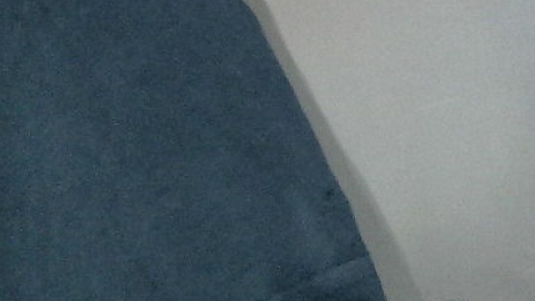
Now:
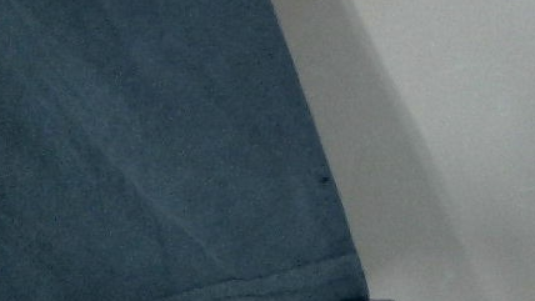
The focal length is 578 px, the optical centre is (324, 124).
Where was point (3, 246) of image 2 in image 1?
out of view
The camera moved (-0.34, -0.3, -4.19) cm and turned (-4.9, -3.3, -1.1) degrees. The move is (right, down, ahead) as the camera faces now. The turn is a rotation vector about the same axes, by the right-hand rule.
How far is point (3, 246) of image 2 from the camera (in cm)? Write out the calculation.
Match in image 1: out of view, so can't triangulate
Estimated depth ≈ 20.6 cm
